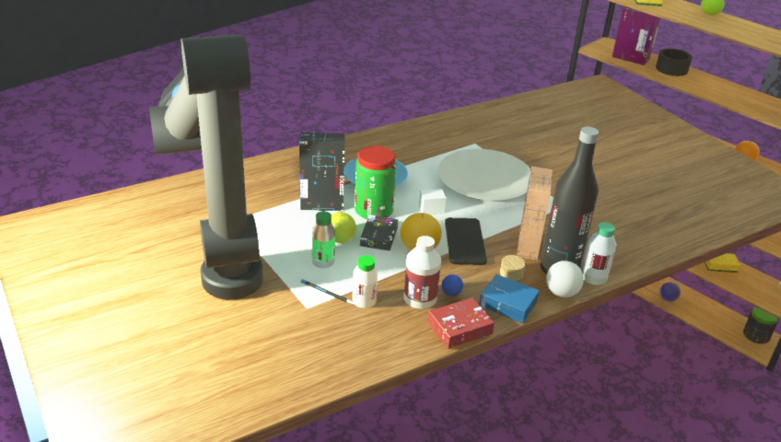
- further back: the block seen at (432,202) or the bottle seen at (422,274): The block.
- range to the phone seen at (465,241): 1.6 meters.
